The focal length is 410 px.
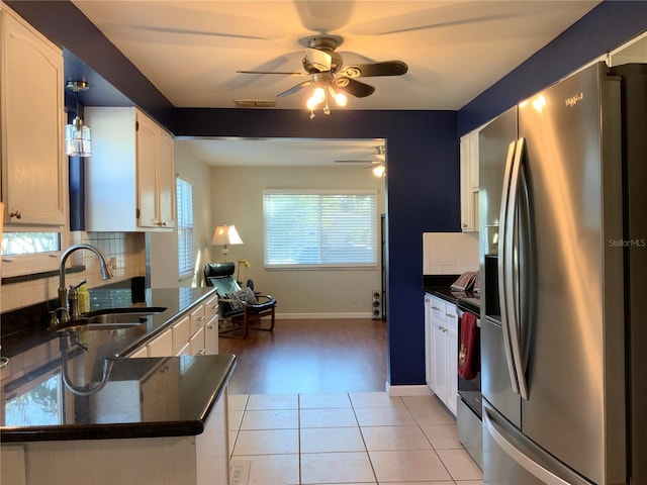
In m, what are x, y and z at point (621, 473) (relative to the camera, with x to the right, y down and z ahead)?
(0.84, 0.65, 1.17)

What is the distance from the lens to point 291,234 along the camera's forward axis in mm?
6797

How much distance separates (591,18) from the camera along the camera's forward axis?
75.9 inches

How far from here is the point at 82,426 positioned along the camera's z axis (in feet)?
3.05

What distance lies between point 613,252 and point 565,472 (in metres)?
0.71

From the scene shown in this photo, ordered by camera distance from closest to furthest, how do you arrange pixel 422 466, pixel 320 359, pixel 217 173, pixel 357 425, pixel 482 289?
pixel 482 289, pixel 422 466, pixel 357 425, pixel 320 359, pixel 217 173

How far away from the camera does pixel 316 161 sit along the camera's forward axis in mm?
6270

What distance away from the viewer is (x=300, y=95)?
10.0ft

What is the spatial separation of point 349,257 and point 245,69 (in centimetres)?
455

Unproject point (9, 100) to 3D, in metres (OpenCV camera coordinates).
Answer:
(-1.06, -0.48, 1.40)

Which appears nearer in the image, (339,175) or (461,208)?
(461,208)

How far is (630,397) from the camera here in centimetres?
116

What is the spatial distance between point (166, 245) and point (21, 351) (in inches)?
97.9

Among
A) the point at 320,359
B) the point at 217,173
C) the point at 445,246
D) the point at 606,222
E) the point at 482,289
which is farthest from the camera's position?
the point at 217,173

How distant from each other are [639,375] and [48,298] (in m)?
2.47

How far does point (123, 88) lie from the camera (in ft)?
7.71

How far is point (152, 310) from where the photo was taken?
2.48m

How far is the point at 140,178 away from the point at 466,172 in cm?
245

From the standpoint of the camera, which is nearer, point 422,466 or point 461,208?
point 422,466

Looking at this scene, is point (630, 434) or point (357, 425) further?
point (357, 425)

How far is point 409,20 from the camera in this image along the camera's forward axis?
201cm

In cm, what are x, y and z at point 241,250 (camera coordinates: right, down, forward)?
(-135, 12, 679)

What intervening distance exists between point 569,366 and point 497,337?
45cm
